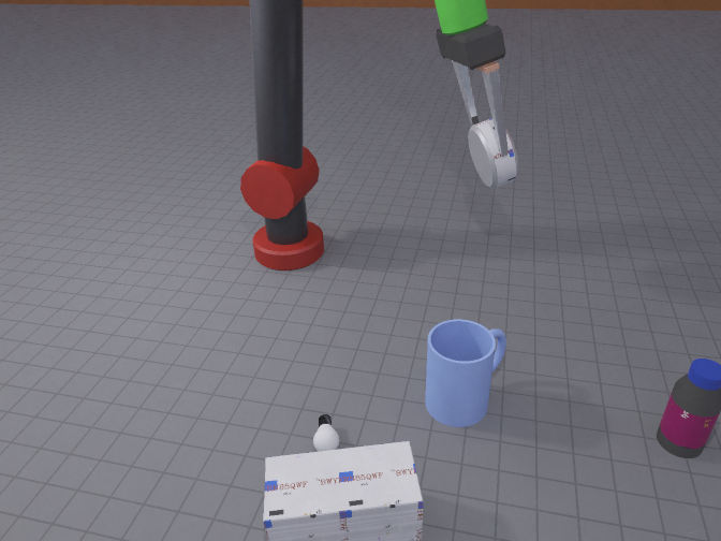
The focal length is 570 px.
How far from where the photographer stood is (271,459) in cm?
50.3

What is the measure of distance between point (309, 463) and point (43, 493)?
0.284 meters

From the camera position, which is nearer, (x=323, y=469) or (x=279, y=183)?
(x=323, y=469)

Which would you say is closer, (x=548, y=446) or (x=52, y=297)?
(x=548, y=446)

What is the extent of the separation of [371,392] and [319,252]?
304mm

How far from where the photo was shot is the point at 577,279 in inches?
33.13

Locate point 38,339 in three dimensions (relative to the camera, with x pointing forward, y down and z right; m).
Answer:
(0.770, 0.093, -0.434)

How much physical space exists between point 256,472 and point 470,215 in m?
0.618

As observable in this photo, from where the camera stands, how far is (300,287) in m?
0.851

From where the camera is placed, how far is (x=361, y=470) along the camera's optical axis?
490 millimetres

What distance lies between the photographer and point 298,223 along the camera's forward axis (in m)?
0.877

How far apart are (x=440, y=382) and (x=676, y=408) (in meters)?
0.232

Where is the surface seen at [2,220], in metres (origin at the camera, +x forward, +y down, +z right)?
(1.066, -0.093, -0.667)

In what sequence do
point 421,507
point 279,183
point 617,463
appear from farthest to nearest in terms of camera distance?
1. point 279,183
2. point 617,463
3. point 421,507

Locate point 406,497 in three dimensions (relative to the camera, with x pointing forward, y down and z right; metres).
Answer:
(0.466, 0.187, 0.038)

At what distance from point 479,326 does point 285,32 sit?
1.423 feet

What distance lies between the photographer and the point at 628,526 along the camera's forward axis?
51.4cm

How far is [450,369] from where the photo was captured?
1.888 feet

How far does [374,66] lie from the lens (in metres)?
1.935

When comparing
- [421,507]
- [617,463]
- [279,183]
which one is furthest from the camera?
[279,183]

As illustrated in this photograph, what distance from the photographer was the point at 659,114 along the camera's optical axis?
1.437 metres

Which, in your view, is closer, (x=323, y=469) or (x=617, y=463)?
(x=323, y=469)

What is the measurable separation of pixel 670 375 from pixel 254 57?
0.651m
